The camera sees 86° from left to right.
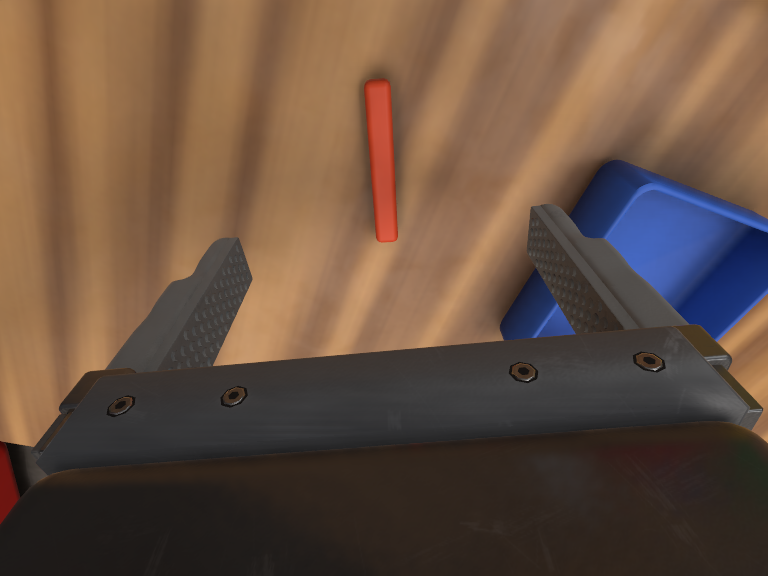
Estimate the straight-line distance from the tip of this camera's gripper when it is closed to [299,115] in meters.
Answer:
0.08

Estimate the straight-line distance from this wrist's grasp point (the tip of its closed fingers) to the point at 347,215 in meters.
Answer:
0.07

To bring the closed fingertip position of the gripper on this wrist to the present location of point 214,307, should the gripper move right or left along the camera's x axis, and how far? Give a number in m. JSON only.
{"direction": "left", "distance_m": 0.055}

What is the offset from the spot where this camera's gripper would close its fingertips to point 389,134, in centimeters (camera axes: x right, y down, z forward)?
(0.2, -5.4, 3.0)

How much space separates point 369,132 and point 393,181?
2.6cm

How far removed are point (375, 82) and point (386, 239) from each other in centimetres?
7.6

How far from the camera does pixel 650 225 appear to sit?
0.744 ft

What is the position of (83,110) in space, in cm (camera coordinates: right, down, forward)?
(-14.1, -8.3, 19.5)

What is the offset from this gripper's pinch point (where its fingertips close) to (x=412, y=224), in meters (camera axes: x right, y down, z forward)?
(0.015, -0.018, 0.066)

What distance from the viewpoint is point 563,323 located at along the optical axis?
26.5 centimetres

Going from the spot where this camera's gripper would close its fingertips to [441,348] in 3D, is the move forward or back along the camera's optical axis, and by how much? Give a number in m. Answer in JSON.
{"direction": "back", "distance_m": 0.085}

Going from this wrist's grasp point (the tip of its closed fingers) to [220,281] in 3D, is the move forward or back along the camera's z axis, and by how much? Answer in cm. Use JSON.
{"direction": "back", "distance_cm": 2.3}

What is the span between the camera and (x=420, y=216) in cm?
22.7

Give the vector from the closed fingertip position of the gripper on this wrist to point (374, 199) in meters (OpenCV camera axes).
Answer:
(-0.005, -0.028, 0.049)

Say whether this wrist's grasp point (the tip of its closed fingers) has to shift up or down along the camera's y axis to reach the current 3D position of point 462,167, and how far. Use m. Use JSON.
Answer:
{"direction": "up", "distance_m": 0.044}

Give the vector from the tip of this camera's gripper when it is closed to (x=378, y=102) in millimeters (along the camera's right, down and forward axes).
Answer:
(-3, -65, 22)

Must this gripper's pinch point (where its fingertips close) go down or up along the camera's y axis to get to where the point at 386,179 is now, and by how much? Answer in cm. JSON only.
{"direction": "up", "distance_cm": 3.6}

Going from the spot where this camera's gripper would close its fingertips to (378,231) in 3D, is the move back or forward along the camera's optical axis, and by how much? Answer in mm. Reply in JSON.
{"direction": "forward", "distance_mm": 58}

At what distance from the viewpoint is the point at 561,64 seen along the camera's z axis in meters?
0.19
